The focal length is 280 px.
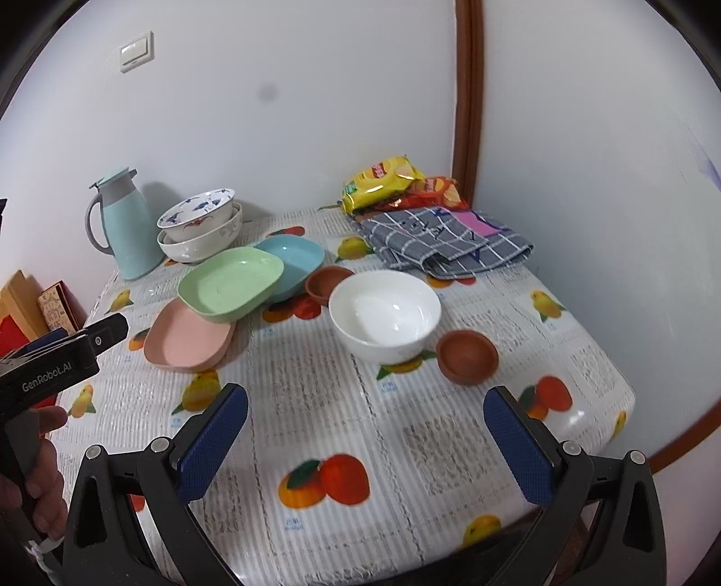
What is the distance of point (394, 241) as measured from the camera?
0.414 meters

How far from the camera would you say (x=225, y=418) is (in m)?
0.086

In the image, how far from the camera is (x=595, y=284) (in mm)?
401

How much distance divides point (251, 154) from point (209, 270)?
0.334 m

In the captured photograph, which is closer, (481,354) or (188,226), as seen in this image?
(481,354)

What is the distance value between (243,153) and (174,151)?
0.175 meters

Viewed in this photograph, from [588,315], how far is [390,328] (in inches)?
16.98

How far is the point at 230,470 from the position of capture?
0.213 metres

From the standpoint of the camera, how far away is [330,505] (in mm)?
196

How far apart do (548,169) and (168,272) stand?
819mm

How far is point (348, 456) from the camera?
0.232 meters

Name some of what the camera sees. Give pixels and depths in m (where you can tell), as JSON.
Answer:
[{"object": "checked cloth", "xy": [445, 240], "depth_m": 0.456}, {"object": "blue-patterned bowl", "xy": [198, 214]}, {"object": "light blue thermos jug", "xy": [123, 225]}, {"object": "white bowl", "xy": [385, 315], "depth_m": 0.342}, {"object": "pink plate", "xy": [187, 340], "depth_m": 0.330}, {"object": "blue plate", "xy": [295, 259], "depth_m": 0.453}]

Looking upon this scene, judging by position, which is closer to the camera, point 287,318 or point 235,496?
point 235,496

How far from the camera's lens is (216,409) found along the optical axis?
3.28 inches

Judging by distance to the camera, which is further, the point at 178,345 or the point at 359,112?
the point at 359,112

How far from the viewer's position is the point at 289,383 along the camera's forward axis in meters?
0.294

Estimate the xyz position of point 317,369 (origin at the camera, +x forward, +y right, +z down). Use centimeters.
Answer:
(30.8, -5.5, 7.1)

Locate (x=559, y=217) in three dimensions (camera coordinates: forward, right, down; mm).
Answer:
(454, 401, -188)
